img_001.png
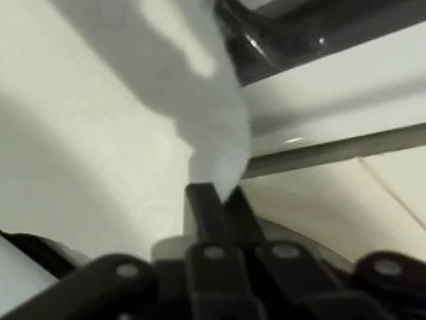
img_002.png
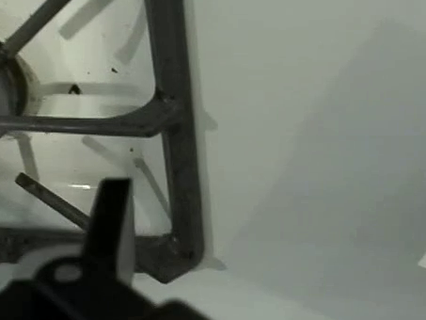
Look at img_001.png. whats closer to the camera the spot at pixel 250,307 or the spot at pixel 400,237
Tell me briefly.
The spot at pixel 250,307 is closer to the camera.
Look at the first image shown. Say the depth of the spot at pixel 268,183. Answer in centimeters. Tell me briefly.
Around 35.5 centimeters.
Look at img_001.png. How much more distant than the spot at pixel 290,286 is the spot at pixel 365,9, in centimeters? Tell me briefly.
It's 12.2 centimeters deeper.
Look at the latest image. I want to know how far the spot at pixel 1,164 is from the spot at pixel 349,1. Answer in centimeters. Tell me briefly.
Straight line: 23.1 centimeters.
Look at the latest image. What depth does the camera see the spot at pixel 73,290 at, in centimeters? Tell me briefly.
About 11.1 centimeters from the camera.
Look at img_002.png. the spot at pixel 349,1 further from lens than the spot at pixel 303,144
no
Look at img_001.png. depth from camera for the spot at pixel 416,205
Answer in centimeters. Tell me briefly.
It's roughly 31.8 centimeters from the lens.
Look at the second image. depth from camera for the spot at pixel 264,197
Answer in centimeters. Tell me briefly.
I'd estimate 40.4 centimeters.
